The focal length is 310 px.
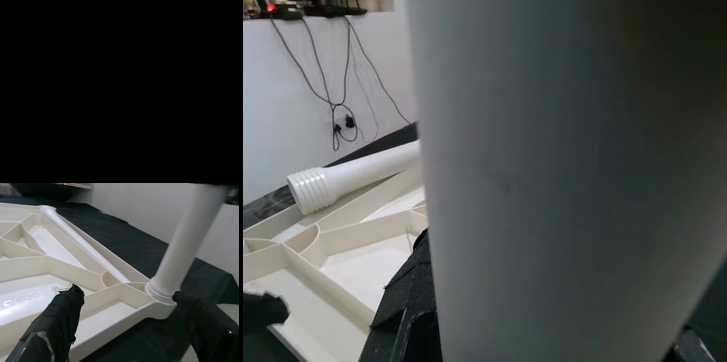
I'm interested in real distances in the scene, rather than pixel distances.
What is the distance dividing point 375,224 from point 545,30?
1.195 feet

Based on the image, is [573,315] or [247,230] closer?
[573,315]

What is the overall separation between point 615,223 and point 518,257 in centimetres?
1.6

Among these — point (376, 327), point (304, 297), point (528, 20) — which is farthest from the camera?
point (304, 297)

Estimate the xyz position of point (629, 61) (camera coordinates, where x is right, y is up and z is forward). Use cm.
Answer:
(1.9, 1.6, 4.2)

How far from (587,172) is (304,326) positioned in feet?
0.978

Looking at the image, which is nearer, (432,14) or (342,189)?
(432,14)

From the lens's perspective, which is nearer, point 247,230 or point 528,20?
point 528,20

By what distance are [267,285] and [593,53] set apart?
0.349 m

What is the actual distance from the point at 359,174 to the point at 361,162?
2.5 cm

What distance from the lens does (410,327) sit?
6.2 cm

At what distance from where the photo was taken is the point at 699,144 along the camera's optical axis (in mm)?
44

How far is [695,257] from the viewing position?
0.171 ft

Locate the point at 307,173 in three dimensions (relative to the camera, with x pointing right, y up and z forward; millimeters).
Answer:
(-211, 5, 362)

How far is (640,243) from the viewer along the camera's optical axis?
0.047m

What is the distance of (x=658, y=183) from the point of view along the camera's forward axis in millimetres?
44

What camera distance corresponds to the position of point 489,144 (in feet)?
0.151

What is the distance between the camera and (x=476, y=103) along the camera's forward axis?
0.045 m

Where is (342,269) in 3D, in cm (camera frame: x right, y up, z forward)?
(-15.3, -9.7, 32.6)

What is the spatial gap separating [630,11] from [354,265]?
352mm

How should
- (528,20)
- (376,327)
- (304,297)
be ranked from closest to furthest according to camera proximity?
(528,20) → (376,327) → (304,297)

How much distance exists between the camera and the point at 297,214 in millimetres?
379

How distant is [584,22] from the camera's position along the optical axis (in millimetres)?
41
